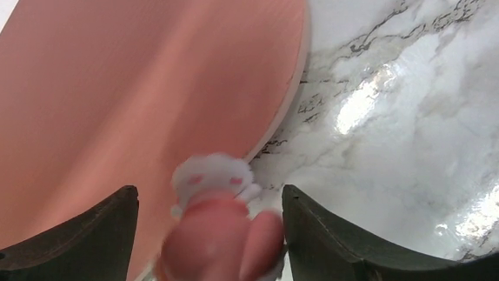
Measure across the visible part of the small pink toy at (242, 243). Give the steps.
True span ≈ 4.5 cm
Opposite edges: (173, 229), (285, 252)
Apparent span = √((285 - 173)² + (252 - 229)²) = 114 px
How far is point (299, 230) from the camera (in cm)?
11.5
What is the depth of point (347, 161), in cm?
17.1
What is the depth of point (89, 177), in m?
0.20
